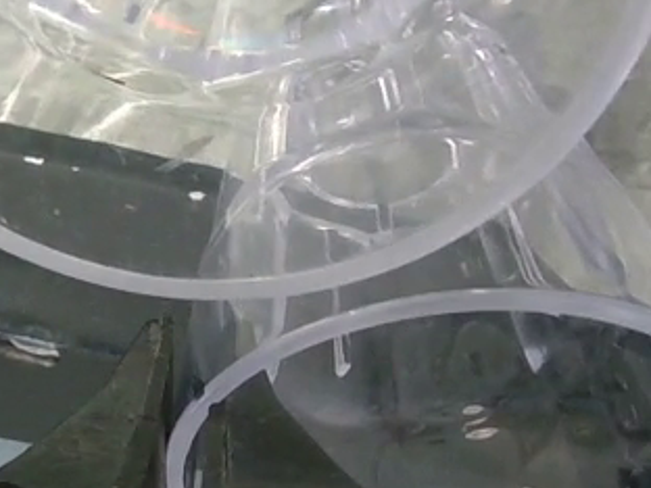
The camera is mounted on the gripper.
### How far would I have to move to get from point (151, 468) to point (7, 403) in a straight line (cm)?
18.4 cm

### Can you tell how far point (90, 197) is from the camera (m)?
0.195 m

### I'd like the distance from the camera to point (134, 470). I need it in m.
0.081 m

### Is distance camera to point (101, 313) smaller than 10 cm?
no

